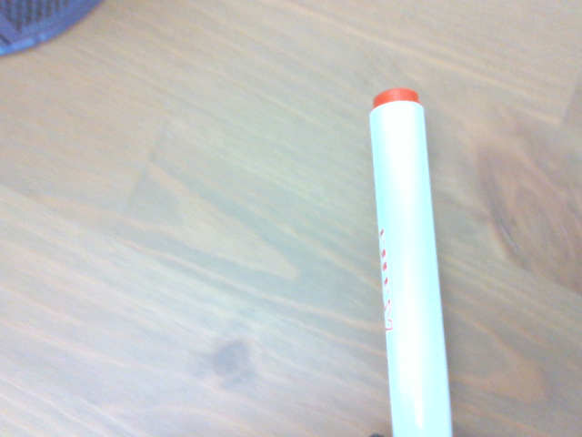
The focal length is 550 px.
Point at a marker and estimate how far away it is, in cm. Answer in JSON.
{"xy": [407, 264], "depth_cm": 15.7}
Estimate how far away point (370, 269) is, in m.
0.173
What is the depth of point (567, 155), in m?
0.179
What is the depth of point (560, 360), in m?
0.168
